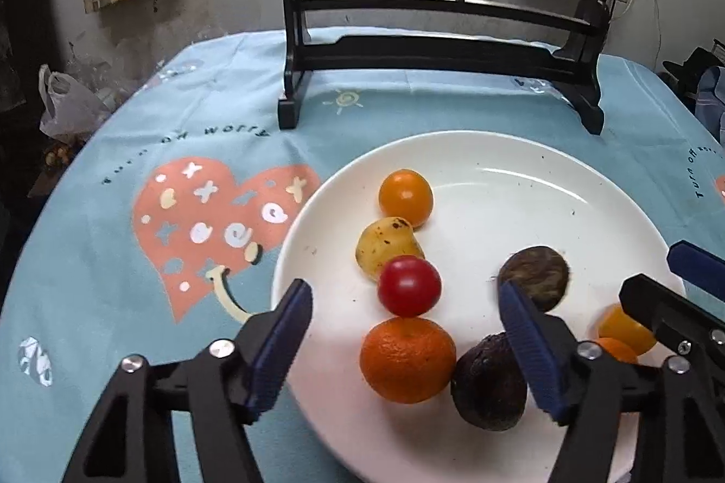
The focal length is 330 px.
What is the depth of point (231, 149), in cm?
26.2
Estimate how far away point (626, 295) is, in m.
0.110
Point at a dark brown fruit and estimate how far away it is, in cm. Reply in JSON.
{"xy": [538, 269], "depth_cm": 16.6}
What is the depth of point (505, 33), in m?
0.918
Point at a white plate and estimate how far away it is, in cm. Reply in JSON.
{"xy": [505, 193], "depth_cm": 24.8}
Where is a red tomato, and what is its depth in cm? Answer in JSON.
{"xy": [408, 284], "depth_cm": 15.1}
